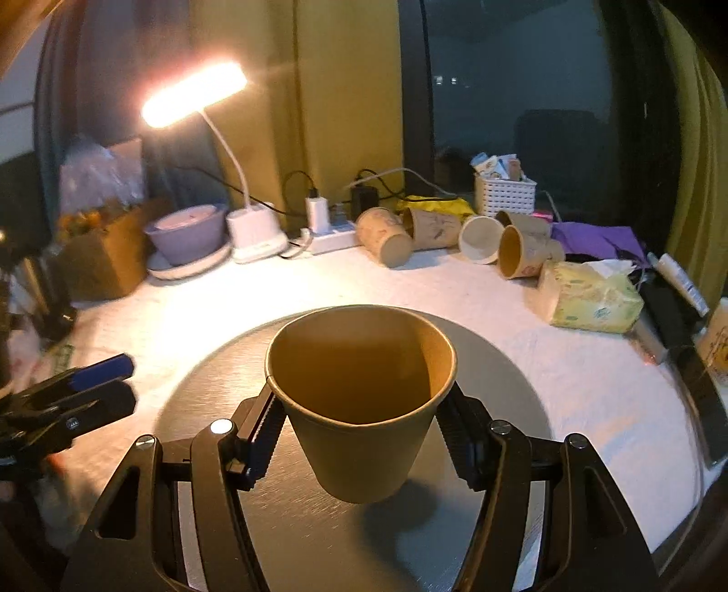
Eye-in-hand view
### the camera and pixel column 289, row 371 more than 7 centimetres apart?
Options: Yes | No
Yes

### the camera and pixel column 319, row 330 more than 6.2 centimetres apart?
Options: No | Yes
Yes

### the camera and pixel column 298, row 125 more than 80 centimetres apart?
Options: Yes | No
No

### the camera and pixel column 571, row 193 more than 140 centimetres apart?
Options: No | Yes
No

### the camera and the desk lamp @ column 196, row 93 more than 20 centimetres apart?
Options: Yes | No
Yes

